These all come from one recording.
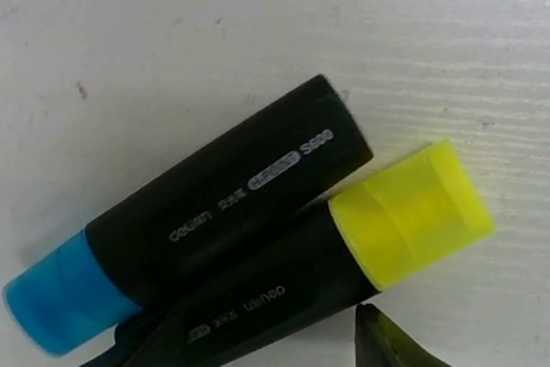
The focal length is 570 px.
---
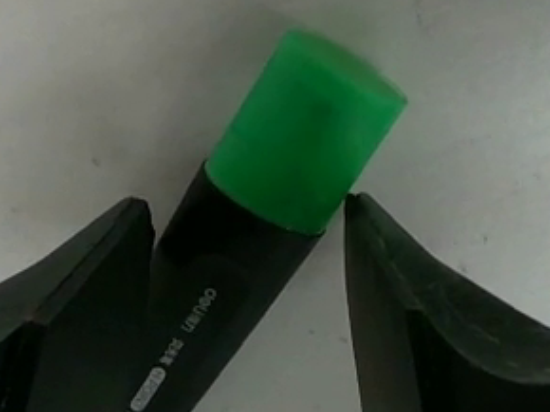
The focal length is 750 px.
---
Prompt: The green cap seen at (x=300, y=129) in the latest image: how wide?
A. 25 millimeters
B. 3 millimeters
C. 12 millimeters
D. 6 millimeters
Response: A

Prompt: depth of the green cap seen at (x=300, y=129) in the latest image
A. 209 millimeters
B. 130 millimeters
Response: B

